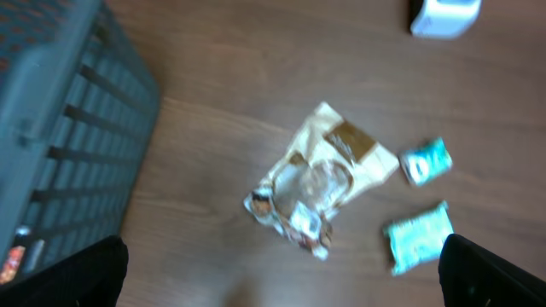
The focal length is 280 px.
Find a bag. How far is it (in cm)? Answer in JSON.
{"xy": [320, 178], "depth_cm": 44.7}
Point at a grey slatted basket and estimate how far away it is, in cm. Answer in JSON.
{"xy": [59, 128], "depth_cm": 22.5}
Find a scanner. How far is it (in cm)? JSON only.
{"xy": [444, 15], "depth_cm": 44.3}
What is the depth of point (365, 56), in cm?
49.2
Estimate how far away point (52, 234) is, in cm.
25.2
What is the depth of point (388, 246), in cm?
46.0
